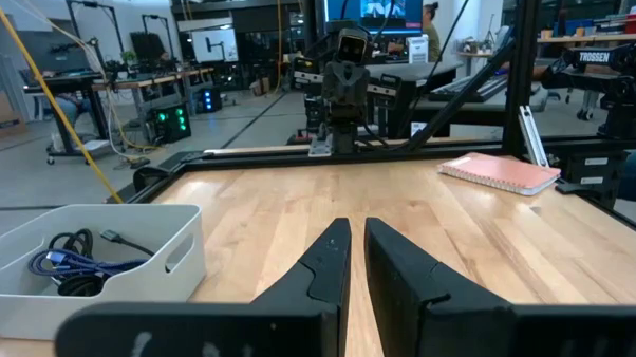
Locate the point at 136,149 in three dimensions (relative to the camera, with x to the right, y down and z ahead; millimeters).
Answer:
(-2253, -362, 4276)

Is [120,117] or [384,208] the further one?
[120,117]

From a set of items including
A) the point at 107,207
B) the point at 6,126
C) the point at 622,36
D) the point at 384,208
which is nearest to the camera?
the point at 107,207

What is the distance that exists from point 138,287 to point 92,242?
16.6 centimetres

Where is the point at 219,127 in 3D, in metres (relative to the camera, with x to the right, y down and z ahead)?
(-1.460, -0.759, 5.091)

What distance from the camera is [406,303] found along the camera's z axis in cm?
6.6

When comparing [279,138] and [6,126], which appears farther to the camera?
[6,126]

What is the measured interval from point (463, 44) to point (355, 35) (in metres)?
5.39

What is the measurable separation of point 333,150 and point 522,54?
433 mm

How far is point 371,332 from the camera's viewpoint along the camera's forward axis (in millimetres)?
311

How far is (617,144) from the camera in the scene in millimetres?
724

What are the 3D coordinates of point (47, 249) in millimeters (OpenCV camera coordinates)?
(-312, 82, 396)

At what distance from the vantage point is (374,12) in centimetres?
127.3

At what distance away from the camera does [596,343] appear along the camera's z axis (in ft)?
0.12

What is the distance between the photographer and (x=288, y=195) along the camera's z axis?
24.31 inches

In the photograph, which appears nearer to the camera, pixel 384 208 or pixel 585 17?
pixel 384 208

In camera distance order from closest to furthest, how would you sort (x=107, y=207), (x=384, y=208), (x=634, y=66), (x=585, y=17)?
(x=107, y=207), (x=384, y=208), (x=634, y=66), (x=585, y=17)

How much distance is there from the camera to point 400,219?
1.659 ft

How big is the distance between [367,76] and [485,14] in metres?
5.41

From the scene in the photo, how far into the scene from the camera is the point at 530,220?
18.70 inches

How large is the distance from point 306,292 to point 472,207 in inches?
20.65

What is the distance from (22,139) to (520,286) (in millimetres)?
6710

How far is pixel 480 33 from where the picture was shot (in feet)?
16.47
